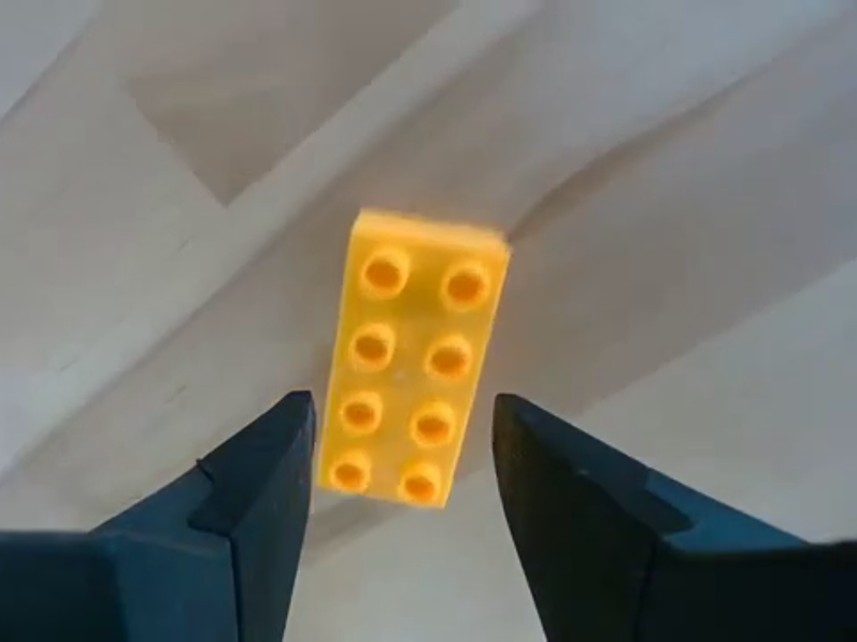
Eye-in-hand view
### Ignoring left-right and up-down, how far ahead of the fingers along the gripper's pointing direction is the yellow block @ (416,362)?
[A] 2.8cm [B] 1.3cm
[B]

